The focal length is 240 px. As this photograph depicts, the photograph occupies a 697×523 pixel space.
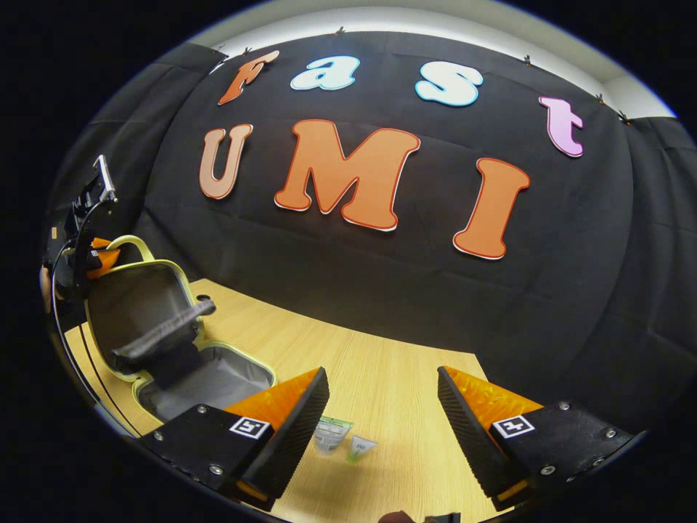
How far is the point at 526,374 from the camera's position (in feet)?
1.864

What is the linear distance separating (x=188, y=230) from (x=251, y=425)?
957mm

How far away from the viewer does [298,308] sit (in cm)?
73.3

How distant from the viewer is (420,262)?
1.909ft

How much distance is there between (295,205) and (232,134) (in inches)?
16.35

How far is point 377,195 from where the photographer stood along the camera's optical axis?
55.7cm

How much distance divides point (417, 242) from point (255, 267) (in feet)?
1.674

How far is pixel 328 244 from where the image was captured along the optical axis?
0.633 meters

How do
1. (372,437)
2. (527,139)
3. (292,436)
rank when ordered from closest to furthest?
(292,436) → (372,437) → (527,139)

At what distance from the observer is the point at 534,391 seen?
1.852 ft

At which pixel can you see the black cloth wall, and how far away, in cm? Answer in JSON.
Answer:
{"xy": [567, 290], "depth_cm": 47.7}

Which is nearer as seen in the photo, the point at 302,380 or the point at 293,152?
the point at 302,380

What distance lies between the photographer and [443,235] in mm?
548

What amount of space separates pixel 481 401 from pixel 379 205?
21.12 inches

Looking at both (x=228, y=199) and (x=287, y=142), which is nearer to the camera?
(x=287, y=142)

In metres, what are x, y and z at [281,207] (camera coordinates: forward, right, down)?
(0.636, -0.196, -0.175)

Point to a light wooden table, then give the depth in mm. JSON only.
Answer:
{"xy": [378, 378], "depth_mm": 500}

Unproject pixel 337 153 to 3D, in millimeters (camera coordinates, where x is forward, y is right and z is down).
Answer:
(553, -36, -320)

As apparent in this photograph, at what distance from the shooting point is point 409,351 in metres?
0.631
